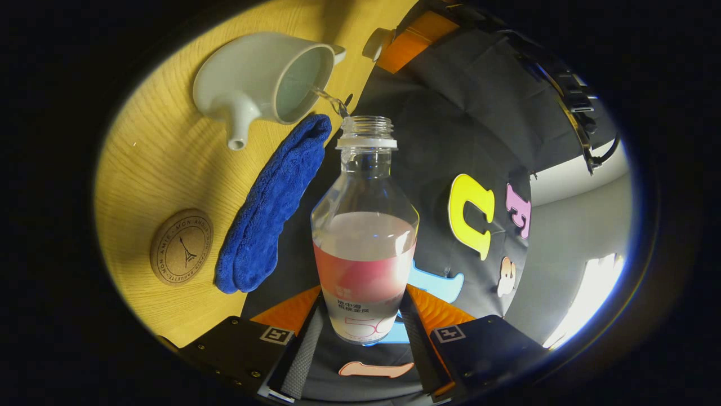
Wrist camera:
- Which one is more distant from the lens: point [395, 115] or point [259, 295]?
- point [395, 115]
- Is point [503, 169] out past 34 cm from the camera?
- yes
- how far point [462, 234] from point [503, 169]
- 41.0 cm
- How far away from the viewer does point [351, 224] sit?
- 7.6 cm
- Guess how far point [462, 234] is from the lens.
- 61.9 cm
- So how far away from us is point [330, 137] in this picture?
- 52.8 cm
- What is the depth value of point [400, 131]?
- 53.5 cm
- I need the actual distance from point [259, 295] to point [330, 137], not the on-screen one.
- 57.0 cm
